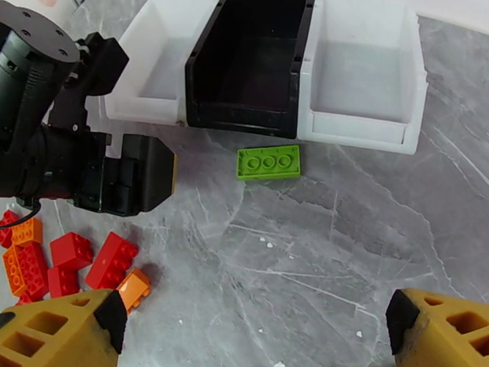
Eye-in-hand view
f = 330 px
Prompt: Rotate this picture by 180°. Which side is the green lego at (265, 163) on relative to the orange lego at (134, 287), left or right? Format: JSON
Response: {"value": "left"}

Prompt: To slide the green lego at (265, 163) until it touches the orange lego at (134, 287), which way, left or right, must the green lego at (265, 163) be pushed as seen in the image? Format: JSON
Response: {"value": "left"}

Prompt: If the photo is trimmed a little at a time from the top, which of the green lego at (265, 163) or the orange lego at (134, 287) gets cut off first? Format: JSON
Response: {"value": "the green lego"}

